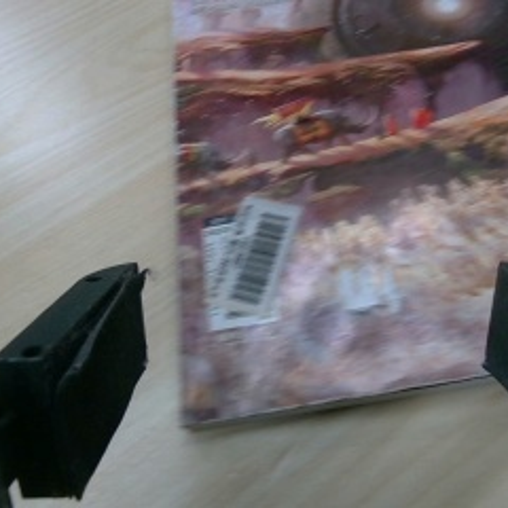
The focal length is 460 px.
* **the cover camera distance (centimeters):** 16.3
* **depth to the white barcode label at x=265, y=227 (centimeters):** 15.1
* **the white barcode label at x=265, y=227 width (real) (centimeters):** 1.8
